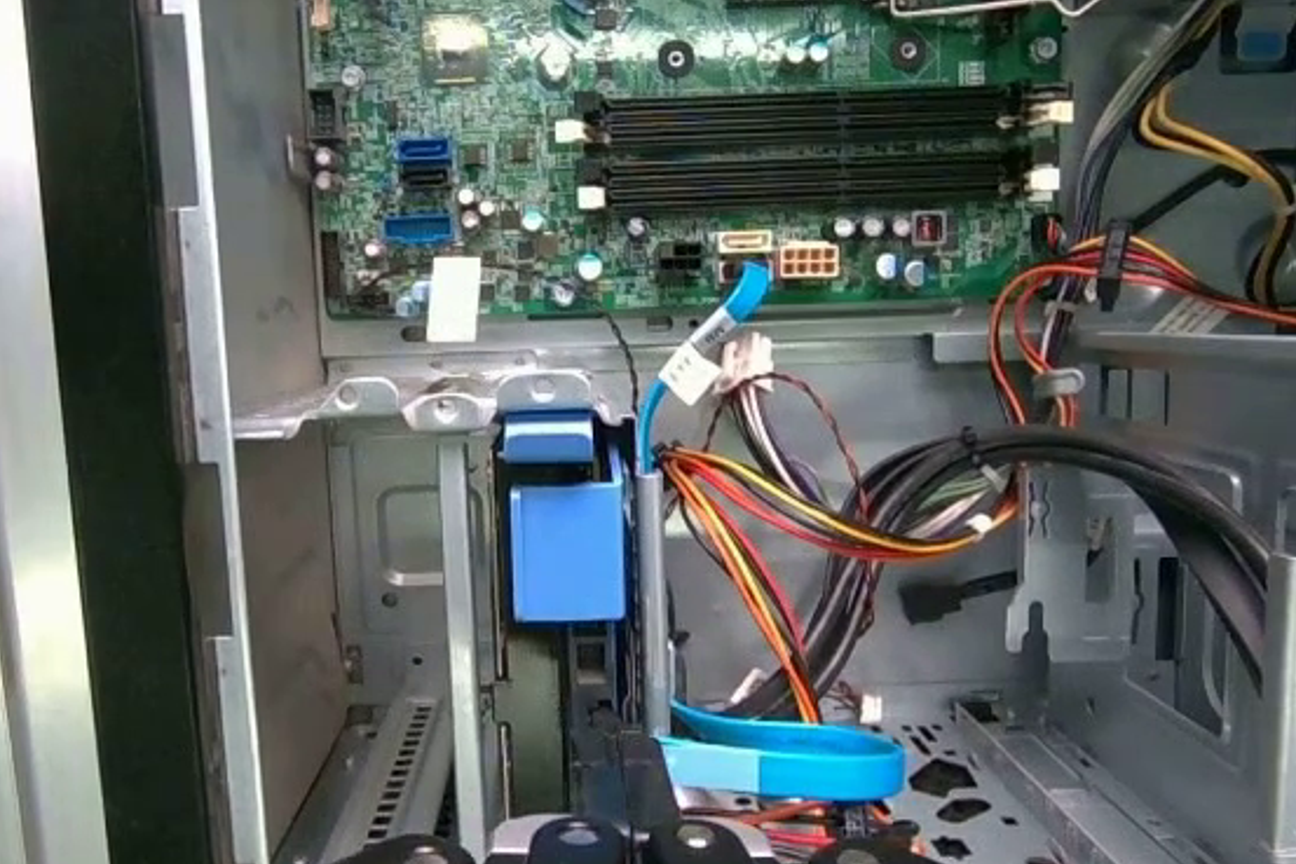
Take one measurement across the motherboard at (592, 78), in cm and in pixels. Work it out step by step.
Actual size ≈ 24.6 cm
Opposite edges: (308, 82), (1060, 72)
Apparent size = √((1060 − 308)² + (82 − 72)²) = 752 px
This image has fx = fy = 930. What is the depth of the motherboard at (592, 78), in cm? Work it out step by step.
Distance = focal length × actual size ÷ apparent size = 930 × 24.6 ÷ 752 = 30.4 cm
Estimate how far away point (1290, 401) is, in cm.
21.0
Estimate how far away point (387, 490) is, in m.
0.333
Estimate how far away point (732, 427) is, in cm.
32.1
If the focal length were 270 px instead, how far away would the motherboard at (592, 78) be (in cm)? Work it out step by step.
Distance = focal length × actual size ÷ apparent size = 270 × 24.6 ÷ 752 = 8.8 cm
